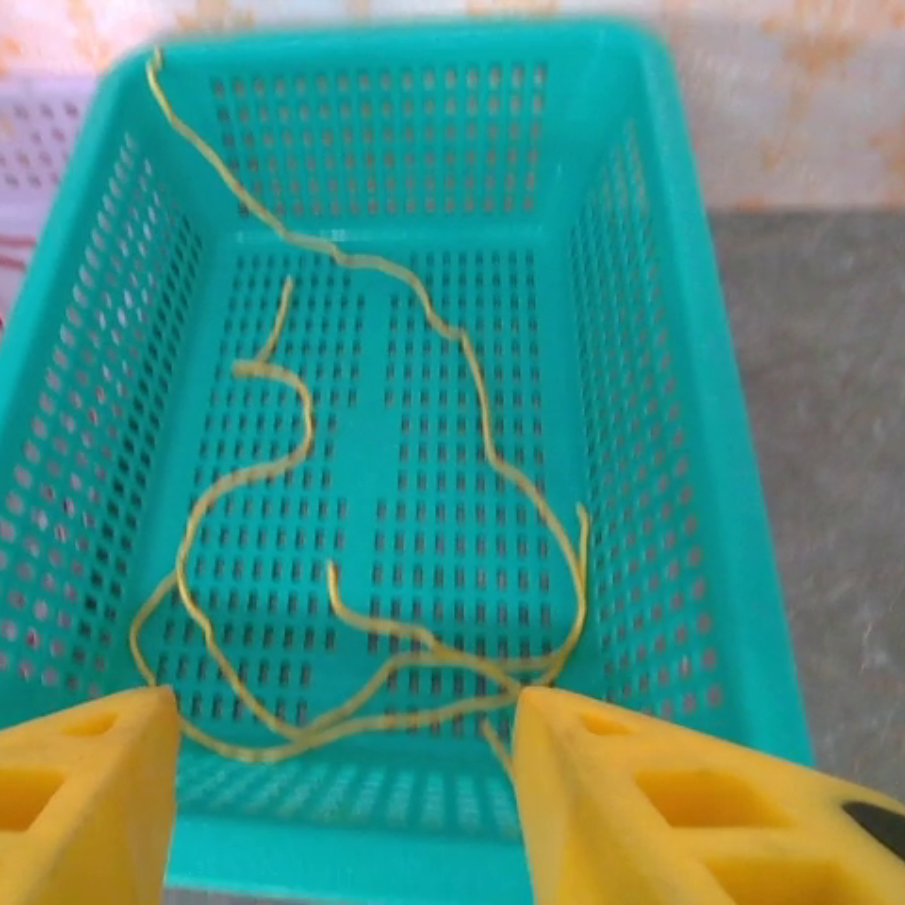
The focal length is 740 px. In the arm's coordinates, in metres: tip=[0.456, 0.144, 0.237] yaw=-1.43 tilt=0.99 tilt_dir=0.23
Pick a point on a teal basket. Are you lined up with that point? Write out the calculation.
Teal basket: pixel (630, 378)
Where the gripper would land if lowered vertically: (412, 808)
Error right in the picture ≈ 0.094 m
Error up in the picture ≈ 0.154 m
Picture right, in the arm's axes = (cos(yaw), sin(yaw)) = (cos(-1.43), sin(-1.43)) = (0.140, -0.990)
Picture up, in the arm's axes = (-sin(yaw), cos(yaw)) = (0.990, 0.140)
Move = error right × picture right + error up × picture up = 0.094 × (0.140, -0.990) + 0.154 × (0.990, 0.140) = (0.166, -0.072) m
Target = tip + move = (0.456, 0.144) + (0.166, -0.072) = (0.622, 0.072) m
Length of the move = √(0.166² + (-0.072)²) = 0.181 m
Lined up (within 0.02 m)? 0.181 ≥ 0.02, so no
